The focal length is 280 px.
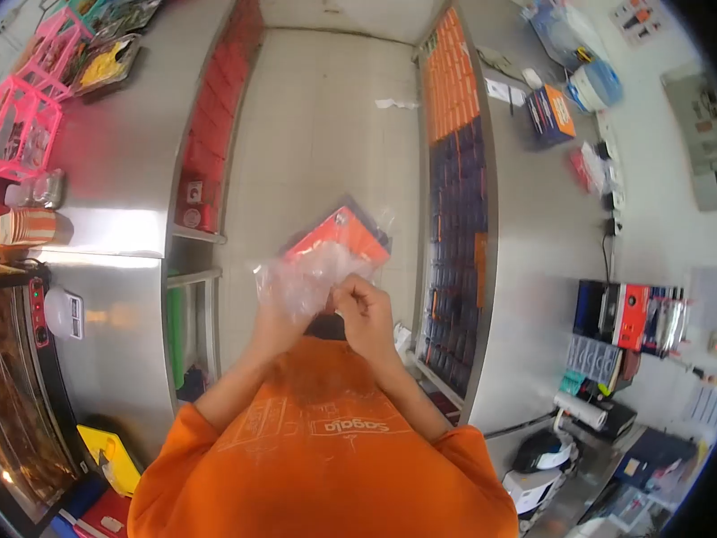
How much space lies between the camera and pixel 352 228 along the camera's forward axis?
38.2cm

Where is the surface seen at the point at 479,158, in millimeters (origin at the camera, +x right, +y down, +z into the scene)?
(468, -412, 912)

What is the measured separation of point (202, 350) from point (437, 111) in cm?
173.1

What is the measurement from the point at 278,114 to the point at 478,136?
1146 millimetres

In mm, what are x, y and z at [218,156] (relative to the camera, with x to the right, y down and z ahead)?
(-608, -500, 1020)

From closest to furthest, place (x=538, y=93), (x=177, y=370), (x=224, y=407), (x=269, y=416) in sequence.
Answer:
(x=269, y=416), (x=224, y=407), (x=538, y=93), (x=177, y=370)

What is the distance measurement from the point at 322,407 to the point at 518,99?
1062mm

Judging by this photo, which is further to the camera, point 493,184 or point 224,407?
point 493,184

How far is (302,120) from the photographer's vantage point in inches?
55.90

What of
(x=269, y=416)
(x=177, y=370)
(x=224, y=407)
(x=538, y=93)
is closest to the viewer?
(x=269, y=416)

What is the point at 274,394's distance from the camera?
293 millimetres

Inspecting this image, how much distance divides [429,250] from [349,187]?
553mm

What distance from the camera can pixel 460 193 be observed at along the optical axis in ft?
3.480

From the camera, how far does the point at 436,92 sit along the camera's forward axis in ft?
4.100

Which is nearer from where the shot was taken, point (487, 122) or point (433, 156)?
point (487, 122)

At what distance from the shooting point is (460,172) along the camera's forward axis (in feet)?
3.452

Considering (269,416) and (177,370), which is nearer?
(269,416)

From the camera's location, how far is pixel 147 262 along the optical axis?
53.7 cm

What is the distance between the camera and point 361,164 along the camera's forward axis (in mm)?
1503

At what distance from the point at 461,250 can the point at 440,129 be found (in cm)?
66.2

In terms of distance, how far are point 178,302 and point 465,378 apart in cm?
112.3

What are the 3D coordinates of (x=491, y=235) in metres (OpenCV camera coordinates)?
(0.388, -0.094, 0.725)

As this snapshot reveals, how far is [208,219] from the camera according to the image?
1048 mm
